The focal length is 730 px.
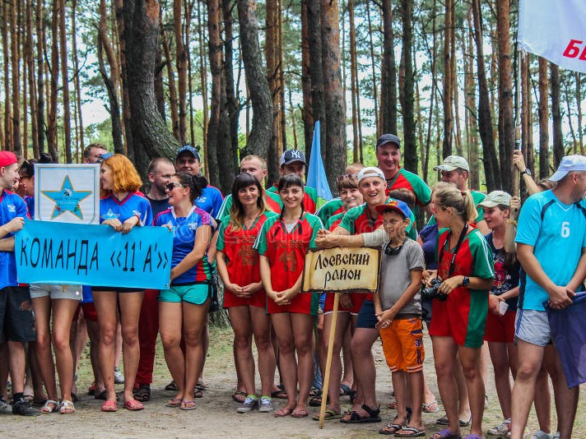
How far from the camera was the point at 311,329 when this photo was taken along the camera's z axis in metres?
6.88

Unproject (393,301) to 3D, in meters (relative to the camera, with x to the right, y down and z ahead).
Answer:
(0.87, 0.70, 6.32)

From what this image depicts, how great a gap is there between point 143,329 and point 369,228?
2.66 m

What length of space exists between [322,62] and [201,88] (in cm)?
2473

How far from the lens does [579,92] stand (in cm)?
4159

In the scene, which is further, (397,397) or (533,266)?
(397,397)

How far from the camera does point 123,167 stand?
23.5ft

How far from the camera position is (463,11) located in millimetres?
35481

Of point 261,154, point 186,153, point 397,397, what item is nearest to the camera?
point 397,397

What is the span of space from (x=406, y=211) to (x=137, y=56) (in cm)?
664

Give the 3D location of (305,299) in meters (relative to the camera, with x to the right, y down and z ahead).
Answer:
(0.12, 0.75, 6.83)

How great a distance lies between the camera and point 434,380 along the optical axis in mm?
8554

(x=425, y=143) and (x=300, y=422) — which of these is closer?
(x=300, y=422)

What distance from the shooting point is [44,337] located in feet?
22.6

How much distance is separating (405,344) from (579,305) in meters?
1.53

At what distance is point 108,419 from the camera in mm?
6611

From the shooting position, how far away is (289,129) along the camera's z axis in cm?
6782

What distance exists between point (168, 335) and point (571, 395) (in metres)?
3.65

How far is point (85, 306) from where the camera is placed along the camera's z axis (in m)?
7.46

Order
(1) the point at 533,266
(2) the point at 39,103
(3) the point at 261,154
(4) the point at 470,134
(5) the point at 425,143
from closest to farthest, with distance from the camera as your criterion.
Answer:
(1) the point at 533,266, (3) the point at 261,154, (2) the point at 39,103, (4) the point at 470,134, (5) the point at 425,143

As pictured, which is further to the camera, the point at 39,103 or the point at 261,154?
the point at 39,103

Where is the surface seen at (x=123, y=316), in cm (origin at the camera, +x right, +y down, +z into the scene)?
(-163, 93, 708)

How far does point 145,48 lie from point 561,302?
8358 mm
